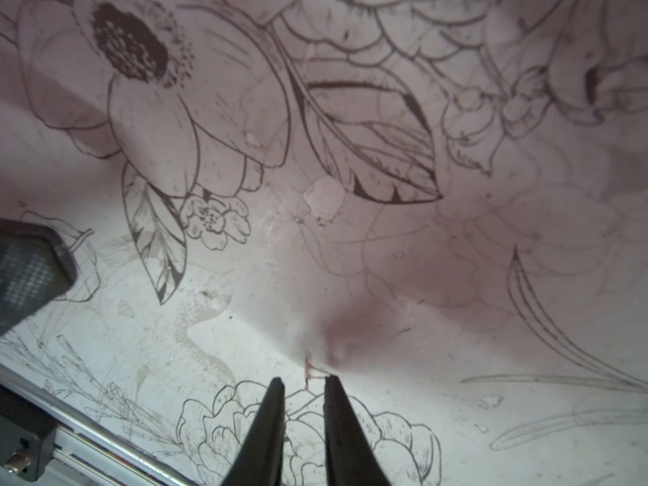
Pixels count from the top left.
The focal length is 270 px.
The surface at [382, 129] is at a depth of 2.8 inches.
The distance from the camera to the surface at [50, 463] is 6.9 inches.
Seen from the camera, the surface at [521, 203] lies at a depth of 2.9 inches.
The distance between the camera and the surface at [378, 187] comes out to 3.0 inches.
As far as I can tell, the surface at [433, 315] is 3.6 inches from the camera.
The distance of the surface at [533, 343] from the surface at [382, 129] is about 3.0 inches.
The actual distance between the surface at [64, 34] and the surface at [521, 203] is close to 5.2 inches.
